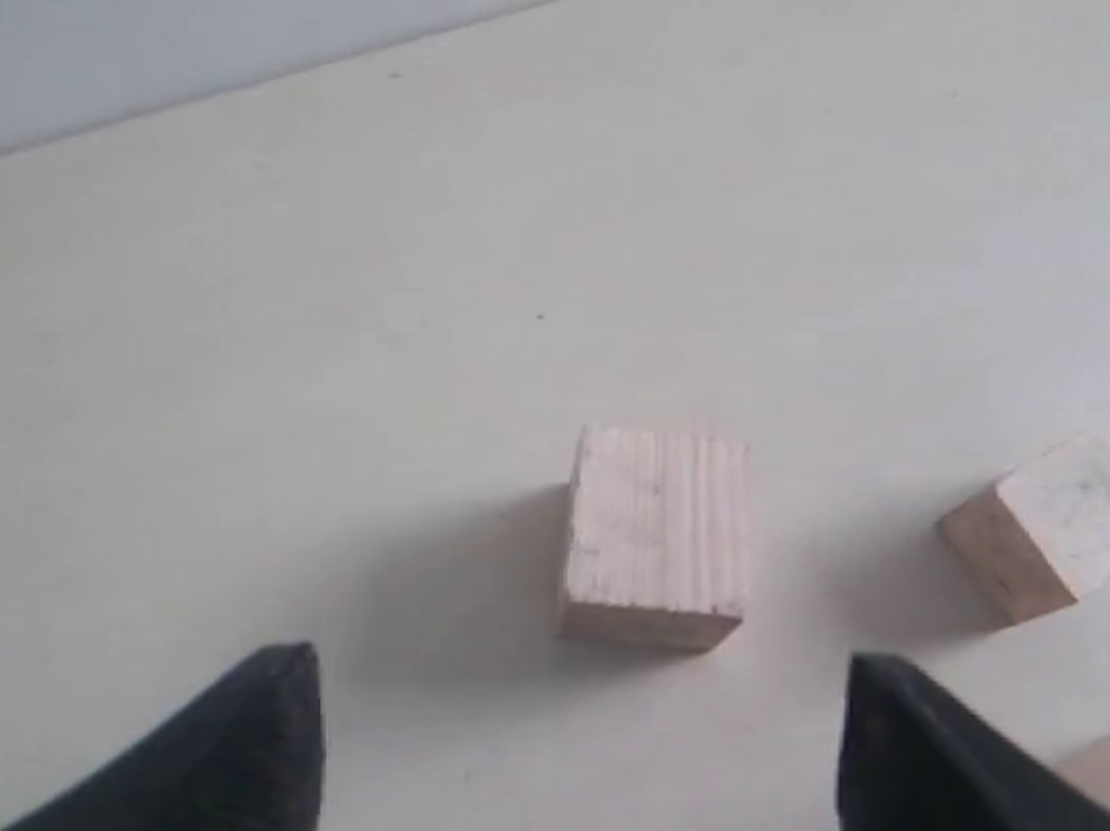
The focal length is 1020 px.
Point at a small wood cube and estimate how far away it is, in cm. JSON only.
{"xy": [657, 520], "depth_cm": 27.6}
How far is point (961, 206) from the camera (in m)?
0.383
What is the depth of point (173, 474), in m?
0.318
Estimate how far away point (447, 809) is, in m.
0.290
